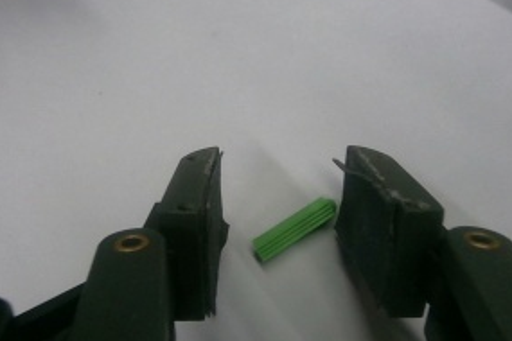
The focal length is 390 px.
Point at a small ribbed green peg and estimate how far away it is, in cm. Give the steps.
Pixel: (293, 230)
Endpoints: (253, 254), (335, 204)
Size in the image = √((335 - 253)² + (254 - 204)²) = 96 px
Physical size ≈ 2.6 cm
Distance from the camera = focal length × physical size / size in the image = 390 × 2.6 / 96 = 10.6 cm
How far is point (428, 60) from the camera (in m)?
0.127
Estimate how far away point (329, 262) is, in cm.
10.4
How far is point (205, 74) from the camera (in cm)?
14.4
